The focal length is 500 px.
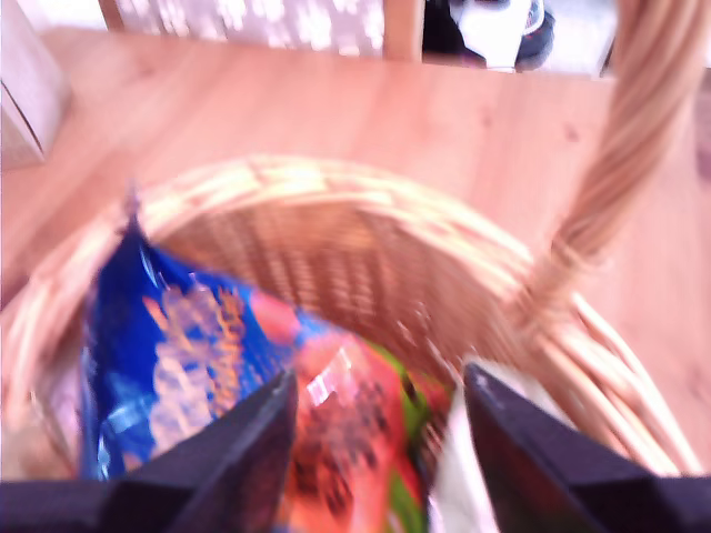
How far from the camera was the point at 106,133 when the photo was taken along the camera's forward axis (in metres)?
0.37

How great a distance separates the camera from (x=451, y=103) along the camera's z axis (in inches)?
14.67

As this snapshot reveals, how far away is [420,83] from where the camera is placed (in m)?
0.39

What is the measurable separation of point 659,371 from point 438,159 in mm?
184

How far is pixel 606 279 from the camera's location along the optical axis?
29.4 centimetres

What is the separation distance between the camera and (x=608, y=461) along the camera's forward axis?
0.07m

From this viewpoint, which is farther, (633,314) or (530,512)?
(633,314)

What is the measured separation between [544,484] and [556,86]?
370mm

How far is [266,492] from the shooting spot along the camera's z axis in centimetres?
8.7

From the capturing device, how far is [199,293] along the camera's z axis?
16.1 cm

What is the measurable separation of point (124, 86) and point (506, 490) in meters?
0.41

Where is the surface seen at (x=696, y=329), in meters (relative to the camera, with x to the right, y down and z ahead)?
(0.182, 0.031, 0.277)

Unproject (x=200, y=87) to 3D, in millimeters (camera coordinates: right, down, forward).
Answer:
(-126, -144, 391)

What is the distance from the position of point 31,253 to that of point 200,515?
316mm

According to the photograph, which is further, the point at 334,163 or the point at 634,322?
the point at 334,163

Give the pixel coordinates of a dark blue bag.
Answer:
(168, 355)

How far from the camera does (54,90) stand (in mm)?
393

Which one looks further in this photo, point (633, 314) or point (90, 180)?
point (90, 180)
